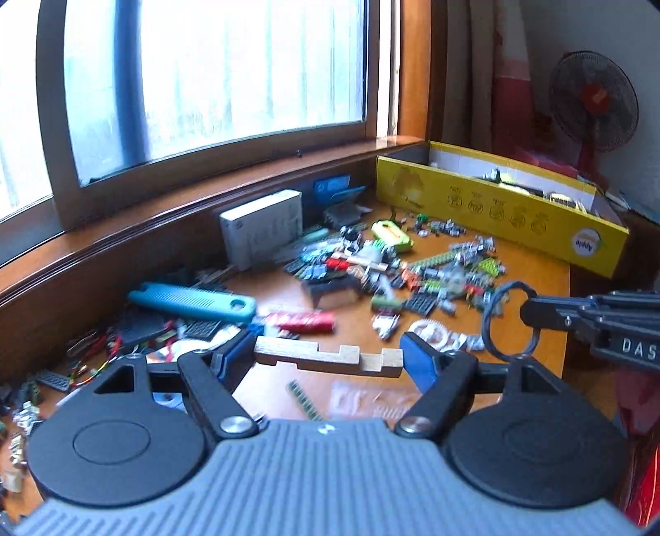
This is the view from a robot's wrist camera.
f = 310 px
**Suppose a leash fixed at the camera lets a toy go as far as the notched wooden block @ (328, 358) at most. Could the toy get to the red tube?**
No

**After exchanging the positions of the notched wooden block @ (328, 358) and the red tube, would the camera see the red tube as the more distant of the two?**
No

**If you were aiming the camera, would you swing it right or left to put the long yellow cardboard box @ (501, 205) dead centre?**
Right

